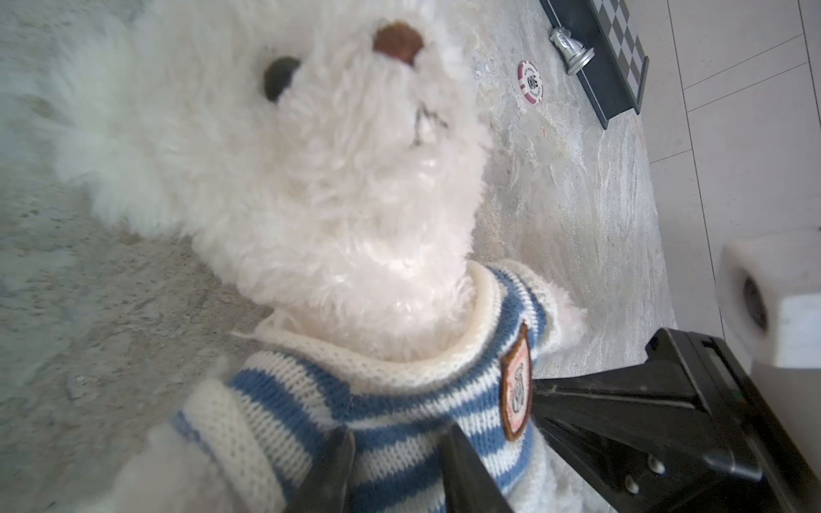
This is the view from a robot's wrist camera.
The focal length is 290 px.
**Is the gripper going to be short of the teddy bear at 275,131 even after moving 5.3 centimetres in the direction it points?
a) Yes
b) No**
b

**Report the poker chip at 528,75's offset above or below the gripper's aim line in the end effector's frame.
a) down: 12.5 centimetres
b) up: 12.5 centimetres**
b

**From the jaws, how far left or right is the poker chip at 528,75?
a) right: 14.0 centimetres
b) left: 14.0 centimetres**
a

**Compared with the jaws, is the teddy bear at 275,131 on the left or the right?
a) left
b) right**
a

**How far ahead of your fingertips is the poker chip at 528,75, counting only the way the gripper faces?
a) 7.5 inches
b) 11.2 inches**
b

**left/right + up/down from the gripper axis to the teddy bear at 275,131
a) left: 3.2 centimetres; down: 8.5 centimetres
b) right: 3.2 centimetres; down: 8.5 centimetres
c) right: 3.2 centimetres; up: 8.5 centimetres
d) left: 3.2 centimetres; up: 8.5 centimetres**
d

